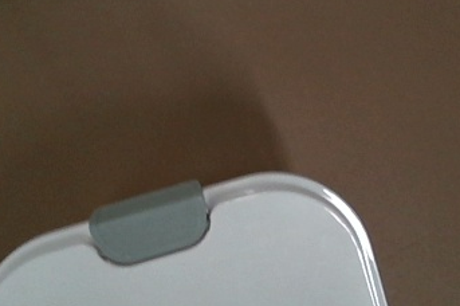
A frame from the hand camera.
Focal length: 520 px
In a frame centered on the clip with image x pointing right, is the x coordinate of the lid positive or negative?
1: positive
2: negative
-> 1
If the camera had to dodge the clip, which way should it dodge, left or right?
1: right
2: left
-> 1
